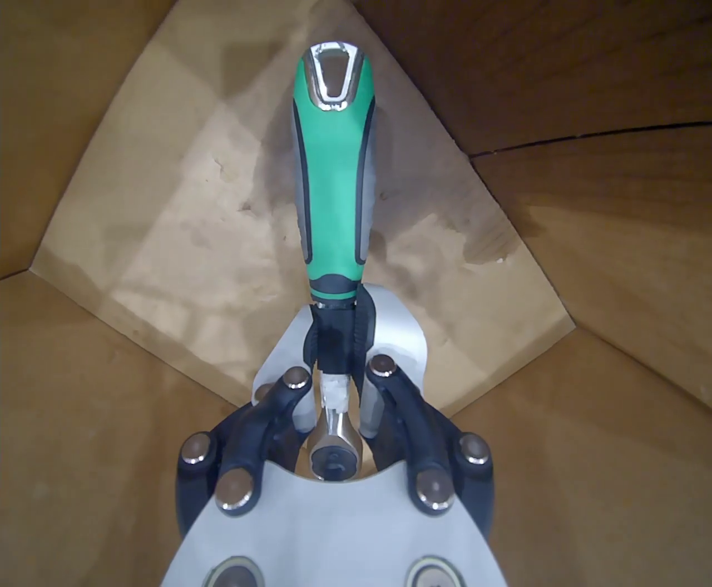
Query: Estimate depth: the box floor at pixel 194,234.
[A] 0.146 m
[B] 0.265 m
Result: A
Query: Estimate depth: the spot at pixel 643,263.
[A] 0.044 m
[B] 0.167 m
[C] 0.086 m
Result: C
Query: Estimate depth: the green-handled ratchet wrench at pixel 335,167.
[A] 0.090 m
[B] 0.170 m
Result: A
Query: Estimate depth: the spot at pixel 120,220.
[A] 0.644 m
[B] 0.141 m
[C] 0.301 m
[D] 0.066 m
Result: B
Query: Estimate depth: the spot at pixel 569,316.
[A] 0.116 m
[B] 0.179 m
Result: B
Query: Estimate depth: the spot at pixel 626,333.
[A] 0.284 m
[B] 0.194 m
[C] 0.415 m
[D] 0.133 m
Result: D
